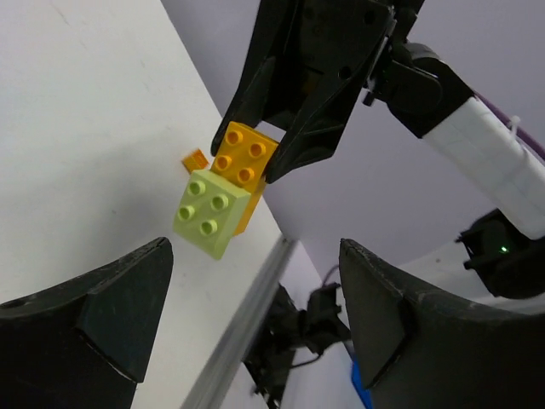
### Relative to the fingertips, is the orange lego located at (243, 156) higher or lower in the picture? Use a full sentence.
In the picture, the orange lego located at (243, 156) appears higher than the fingertips.

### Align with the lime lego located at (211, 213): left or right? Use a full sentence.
Compared with the jaws, the lime lego located at (211, 213) is off to the left.

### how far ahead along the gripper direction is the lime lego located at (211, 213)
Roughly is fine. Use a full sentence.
Depth-wise, along the approach, the lime lego located at (211, 213) lies in front of the fingers by 0.03 m.

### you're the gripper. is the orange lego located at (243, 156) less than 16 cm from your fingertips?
Yes.

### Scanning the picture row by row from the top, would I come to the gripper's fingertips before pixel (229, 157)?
No.

